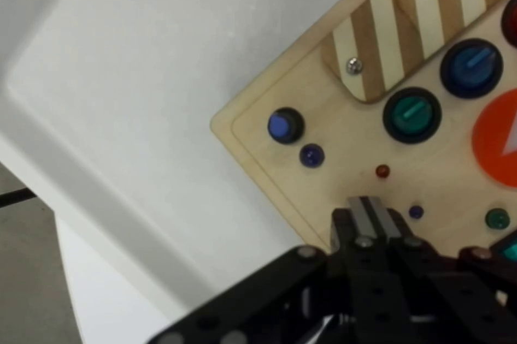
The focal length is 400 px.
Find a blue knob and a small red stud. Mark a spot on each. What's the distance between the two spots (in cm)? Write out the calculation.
Blue knob: pixel (471, 69), depth ~ 14.6 cm
Small red stud: pixel (382, 171), depth ~ 16.0 cm
Gap across the image ~ 4.7 cm
Depth gap = 16.0 - 14.6 = 1.4 cm
Straight-line distance = sqrt(gap across the image**2 + depth gap**2) = sqrt(4.7**2 + 1.4**2) = 4.9 cm
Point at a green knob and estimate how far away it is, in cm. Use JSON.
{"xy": [411, 116], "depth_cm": 15.0}
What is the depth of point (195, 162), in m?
0.211
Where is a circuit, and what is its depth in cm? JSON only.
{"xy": [454, 153], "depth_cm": 15.4}
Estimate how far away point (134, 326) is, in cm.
24.3
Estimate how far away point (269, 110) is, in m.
0.166
